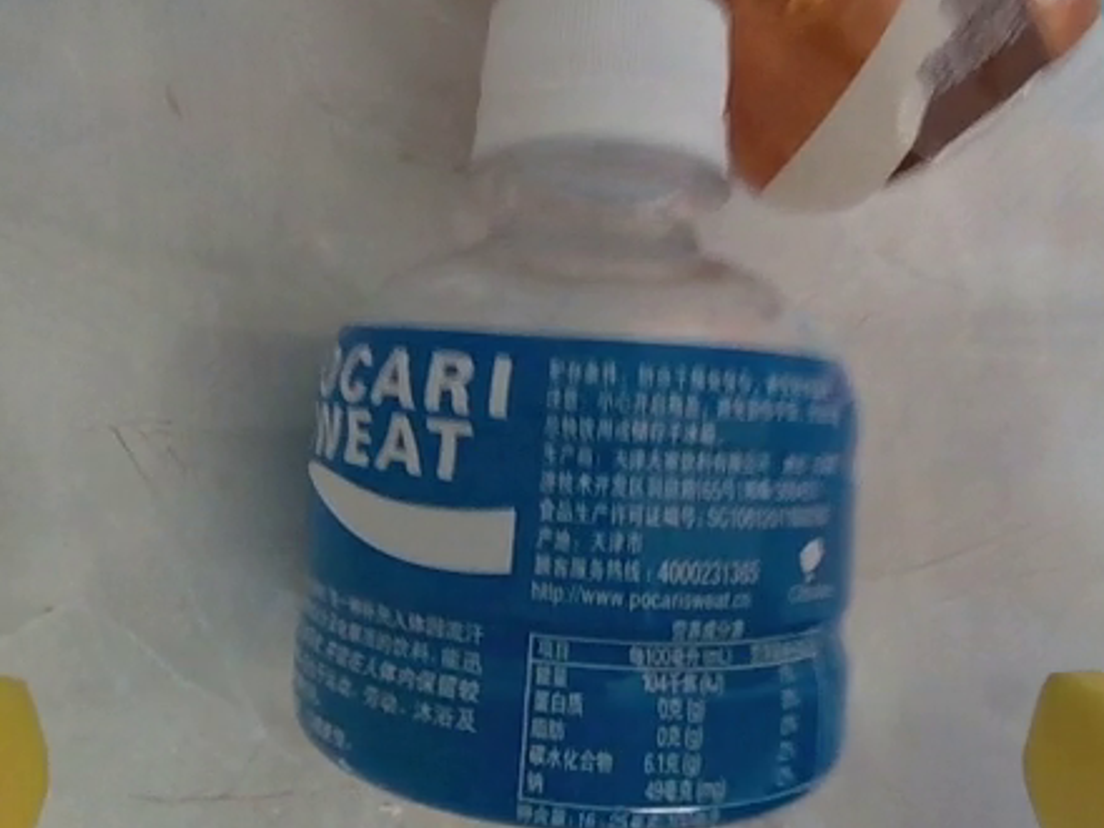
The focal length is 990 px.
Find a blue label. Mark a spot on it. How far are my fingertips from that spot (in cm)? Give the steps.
Where the fingertips would meet: at (533, 727), depth ≈ 9.3 cm
Blue label: at (580, 550), depth ≈ 9.0 cm
Forward = object depth - fingertip depth = 9.0 - 9.3 = -0.3 cm
Right of the fingertips ≈ 0.4 cm
Down from the fingertips ≈ -1.7 cm
Distance = √(forward² + right² + down²) = √((-0.3)² + 0.4² + (-1.7)²) = 1.8 cm
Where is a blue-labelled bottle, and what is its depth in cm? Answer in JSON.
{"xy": [570, 666], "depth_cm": 9.0}
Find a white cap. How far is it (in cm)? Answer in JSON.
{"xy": [621, 18], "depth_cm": 10.3}
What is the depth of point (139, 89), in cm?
12.2
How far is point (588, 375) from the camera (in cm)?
9.0
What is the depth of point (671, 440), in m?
0.092
